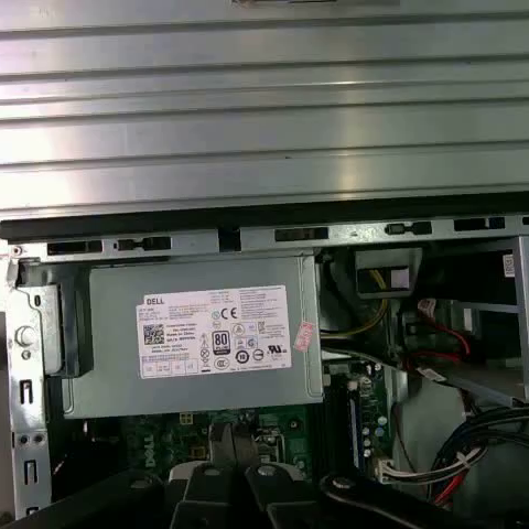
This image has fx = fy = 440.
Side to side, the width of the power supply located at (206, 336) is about 7.8cm.
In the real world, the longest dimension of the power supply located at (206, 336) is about 11.5cm.
